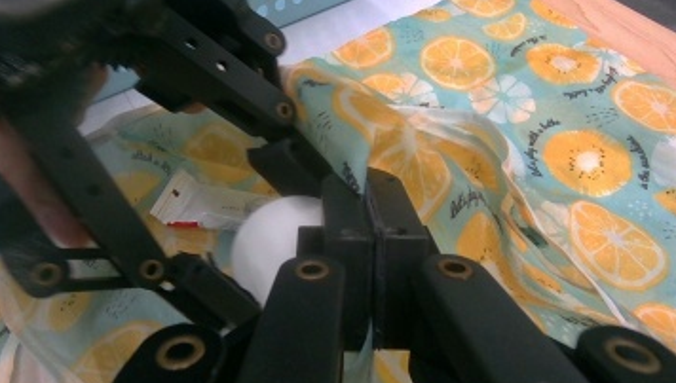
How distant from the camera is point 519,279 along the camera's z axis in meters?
0.215

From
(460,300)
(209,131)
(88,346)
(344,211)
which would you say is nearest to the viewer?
(460,300)

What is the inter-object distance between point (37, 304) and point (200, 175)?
0.330 feet

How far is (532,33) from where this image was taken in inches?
12.00

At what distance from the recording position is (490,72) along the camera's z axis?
0.288m

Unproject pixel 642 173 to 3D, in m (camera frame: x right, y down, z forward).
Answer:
(0.178, -0.011, 0.247)

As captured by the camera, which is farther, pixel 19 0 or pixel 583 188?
pixel 583 188

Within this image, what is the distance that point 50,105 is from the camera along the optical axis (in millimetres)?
92

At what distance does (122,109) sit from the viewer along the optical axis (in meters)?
0.274

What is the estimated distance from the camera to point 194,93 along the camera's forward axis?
0.127 m

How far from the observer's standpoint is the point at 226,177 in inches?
9.33

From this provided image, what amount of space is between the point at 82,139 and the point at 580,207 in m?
0.243

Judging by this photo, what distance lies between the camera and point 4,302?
189mm

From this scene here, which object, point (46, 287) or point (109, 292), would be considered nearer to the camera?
point (46, 287)

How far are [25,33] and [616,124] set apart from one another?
29.6 cm

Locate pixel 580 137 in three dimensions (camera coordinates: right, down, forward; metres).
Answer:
(0.149, -0.034, 0.259)

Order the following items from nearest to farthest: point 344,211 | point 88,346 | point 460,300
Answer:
point 460,300, point 344,211, point 88,346

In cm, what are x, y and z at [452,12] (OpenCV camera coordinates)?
(8.8, -13.7, 31.4)

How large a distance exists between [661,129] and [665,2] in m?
1.496

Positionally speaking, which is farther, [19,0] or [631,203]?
[631,203]

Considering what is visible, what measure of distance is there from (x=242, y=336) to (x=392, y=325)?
0.099 feet

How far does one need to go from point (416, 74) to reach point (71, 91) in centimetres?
23.0

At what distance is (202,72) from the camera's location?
0.117m
